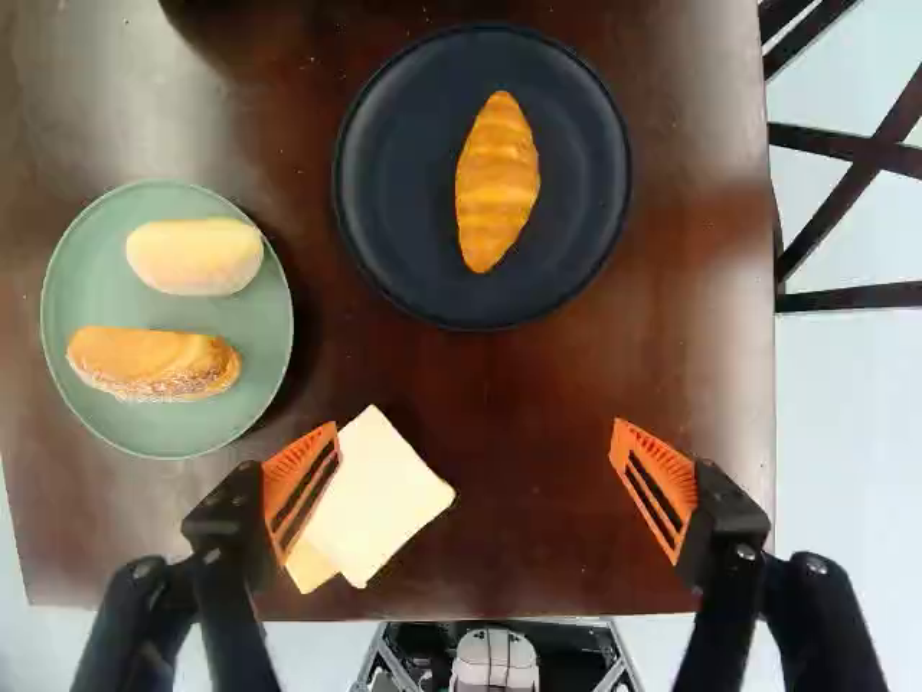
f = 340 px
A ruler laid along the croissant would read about 13 centimeters.
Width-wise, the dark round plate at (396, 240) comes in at 25 centimeters.
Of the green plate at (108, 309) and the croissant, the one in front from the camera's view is the croissant.
